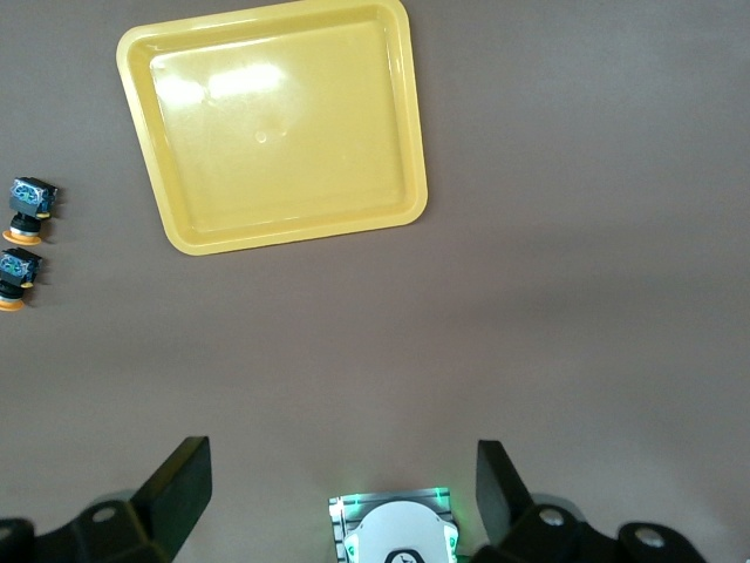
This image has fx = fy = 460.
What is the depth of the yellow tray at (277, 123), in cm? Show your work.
Physical span: about 33.8 cm
Edges: (141, 145), (417, 103)
Apparent span = sqrt((417 - 141)^2 + (145 - 103)^2) = 279 px
Distance from the camera = focal length * physical span / apparent span = 460 * 33.8 / 279 = 55.7 cm
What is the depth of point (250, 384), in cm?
66.9
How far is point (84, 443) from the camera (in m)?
0.69
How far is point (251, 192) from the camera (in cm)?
58.9
